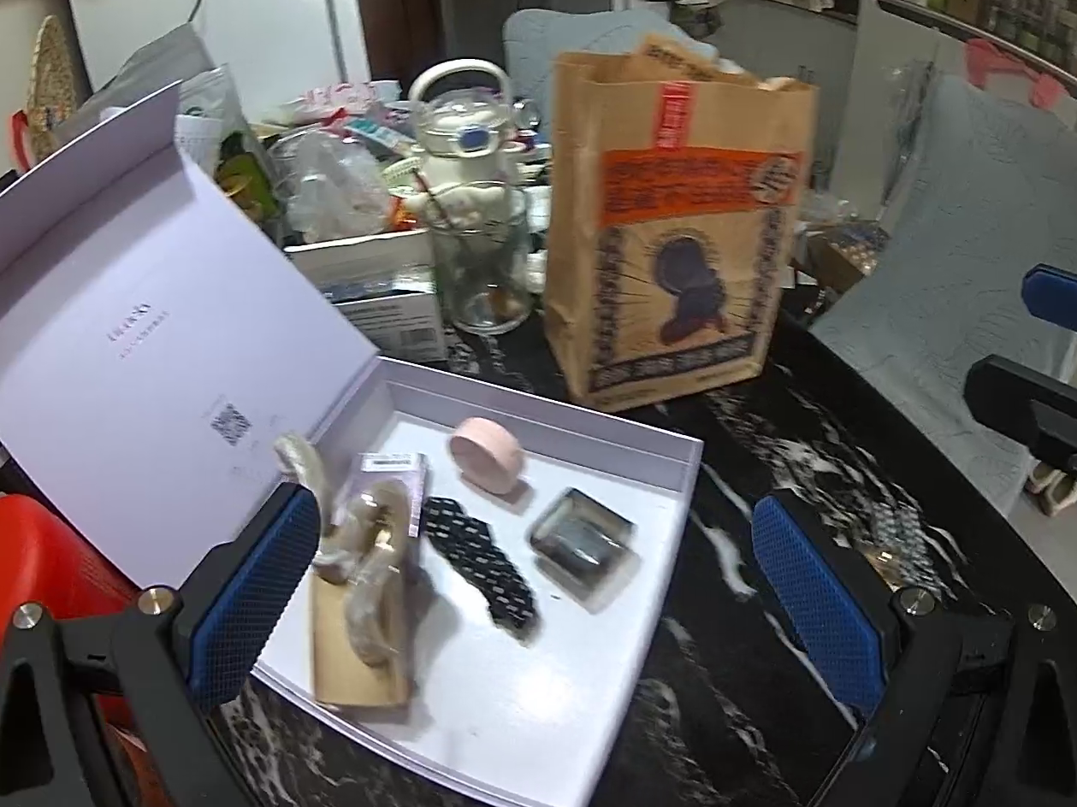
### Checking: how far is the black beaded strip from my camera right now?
Roughly 27.3 centimeters from the viewpoint.

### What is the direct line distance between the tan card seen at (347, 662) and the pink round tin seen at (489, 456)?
The distance is about 14.4 centimeters.

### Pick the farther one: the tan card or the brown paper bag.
My answer is the brown paper bag.

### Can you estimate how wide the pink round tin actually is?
Best guess: 4.6 centimeters.

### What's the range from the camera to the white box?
It's about 29.7 centimeters away.

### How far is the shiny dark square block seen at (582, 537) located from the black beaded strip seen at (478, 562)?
Roughly 5.9 centimeters.

